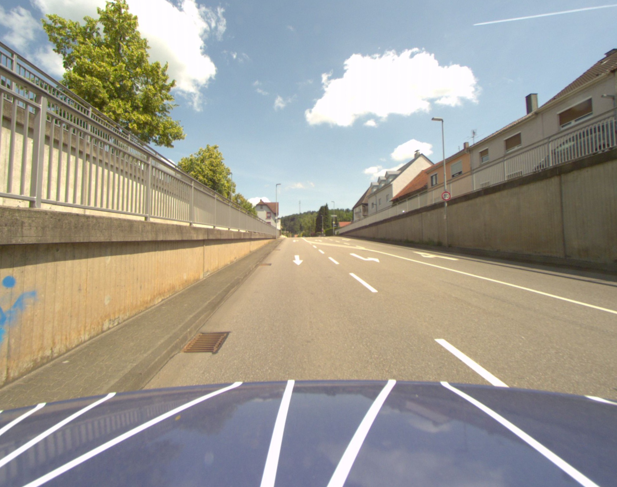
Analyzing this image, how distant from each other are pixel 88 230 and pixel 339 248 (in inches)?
882

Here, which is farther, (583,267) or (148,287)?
(583,267)

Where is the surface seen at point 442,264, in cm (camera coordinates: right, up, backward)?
(581, -91, -1360)

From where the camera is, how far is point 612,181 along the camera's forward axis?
9.80m

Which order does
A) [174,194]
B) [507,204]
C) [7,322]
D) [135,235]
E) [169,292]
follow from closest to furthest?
[7,322], [135,235], [169,292], [174,194], [507,204]

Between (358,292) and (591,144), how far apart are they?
956 centimetres

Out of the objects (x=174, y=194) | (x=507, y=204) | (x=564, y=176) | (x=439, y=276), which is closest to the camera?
(x=174, y=194)

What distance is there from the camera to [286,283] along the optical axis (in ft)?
31.7

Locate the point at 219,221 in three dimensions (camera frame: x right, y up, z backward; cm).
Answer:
(-335, 84, -1085)

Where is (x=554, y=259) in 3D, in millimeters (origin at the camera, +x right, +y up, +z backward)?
(9262, -562, -11958)

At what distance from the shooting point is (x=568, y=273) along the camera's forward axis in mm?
10169

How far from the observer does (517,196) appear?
13.7 meters

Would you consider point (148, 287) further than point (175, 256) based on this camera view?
No

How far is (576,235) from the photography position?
11080mm

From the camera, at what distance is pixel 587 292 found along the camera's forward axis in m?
7.81

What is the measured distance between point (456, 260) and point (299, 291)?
1008 cm

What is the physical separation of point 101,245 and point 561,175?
47.2 ft

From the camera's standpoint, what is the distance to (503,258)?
47.4 feet

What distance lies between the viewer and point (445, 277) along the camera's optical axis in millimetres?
10177

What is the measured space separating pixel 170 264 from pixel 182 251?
0.72 metres

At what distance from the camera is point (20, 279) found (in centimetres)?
275

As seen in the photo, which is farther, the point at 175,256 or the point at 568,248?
the point at 568,248

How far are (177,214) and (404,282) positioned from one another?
684cm
